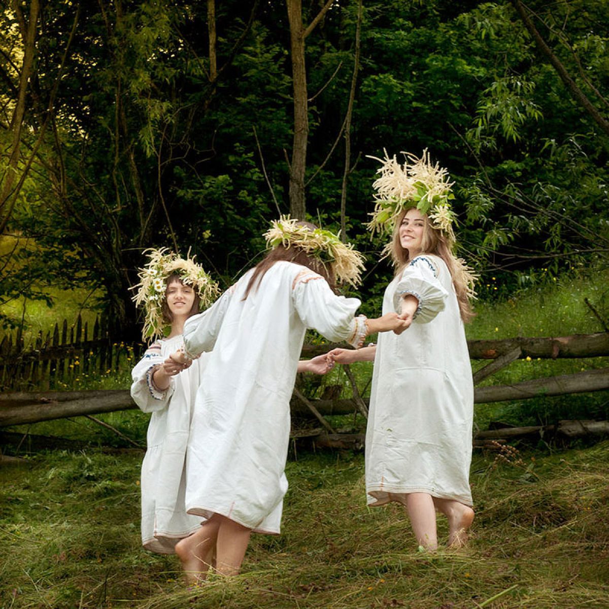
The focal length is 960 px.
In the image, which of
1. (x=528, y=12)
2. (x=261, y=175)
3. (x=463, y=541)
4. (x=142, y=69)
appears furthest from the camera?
(x=261, y=175)

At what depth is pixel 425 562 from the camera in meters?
4.11

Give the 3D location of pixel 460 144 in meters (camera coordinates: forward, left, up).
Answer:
(14.40, -2.33, 2.40)

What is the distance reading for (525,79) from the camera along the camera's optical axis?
859 centimetres

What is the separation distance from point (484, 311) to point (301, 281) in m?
7.74

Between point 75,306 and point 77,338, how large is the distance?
13.5ft

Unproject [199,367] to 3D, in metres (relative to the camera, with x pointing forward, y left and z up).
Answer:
(5.08, 0.55, -0.33)

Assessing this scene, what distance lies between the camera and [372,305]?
42.7 ft

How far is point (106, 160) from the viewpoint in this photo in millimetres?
12000

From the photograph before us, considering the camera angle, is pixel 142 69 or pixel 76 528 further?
pixel 142 69

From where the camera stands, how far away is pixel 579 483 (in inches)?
240

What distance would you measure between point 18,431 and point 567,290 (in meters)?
6.55

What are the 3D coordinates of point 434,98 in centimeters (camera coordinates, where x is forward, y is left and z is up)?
(1423, -193, 306)

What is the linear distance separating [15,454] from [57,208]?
424 cm

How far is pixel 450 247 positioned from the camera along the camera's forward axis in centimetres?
488

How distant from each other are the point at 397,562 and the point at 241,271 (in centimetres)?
915

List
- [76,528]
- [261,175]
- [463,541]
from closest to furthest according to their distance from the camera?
1. [463,541]
2. [76,528]
3. [261,175]

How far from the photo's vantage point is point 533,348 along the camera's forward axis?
7.40 meters

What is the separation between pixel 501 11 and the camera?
775 centimetres

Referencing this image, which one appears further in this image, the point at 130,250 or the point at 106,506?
the point at 130,250

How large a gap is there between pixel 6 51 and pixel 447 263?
756cm

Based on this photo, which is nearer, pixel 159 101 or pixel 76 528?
pixel 76 528

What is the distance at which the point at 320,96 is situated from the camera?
45.9ft
